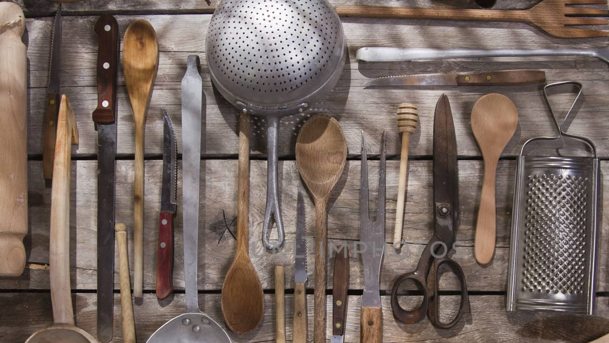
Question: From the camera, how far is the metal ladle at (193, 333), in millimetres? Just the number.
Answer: 849

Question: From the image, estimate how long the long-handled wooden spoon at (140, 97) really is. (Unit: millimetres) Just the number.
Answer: 316

